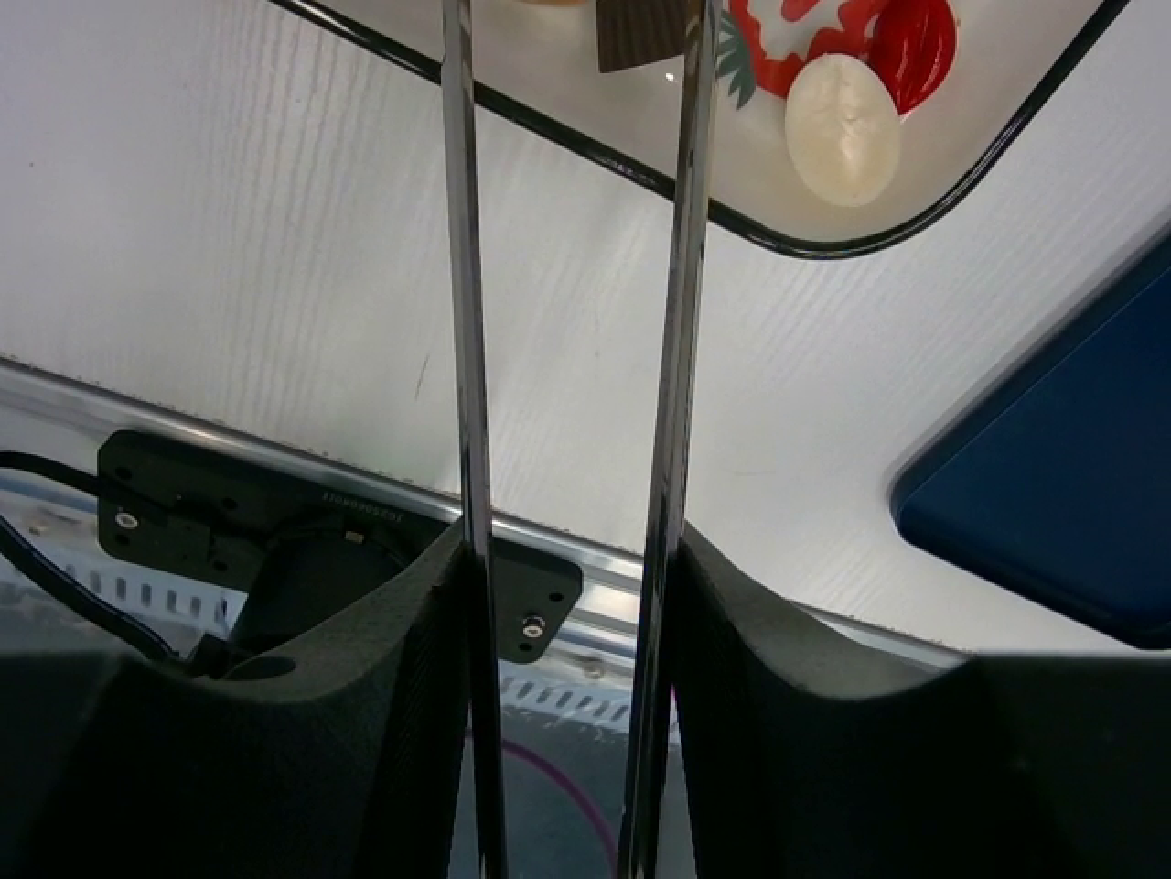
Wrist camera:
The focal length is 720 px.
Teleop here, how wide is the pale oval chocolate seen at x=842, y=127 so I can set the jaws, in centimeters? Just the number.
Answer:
3.0
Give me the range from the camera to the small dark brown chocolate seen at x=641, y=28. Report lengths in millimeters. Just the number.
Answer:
173
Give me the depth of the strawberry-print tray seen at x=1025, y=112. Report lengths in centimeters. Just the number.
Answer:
18.3
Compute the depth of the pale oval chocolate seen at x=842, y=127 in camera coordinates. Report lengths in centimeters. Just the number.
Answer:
18.4
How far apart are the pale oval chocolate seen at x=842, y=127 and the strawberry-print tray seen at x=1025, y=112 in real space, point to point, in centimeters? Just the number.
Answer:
4.7
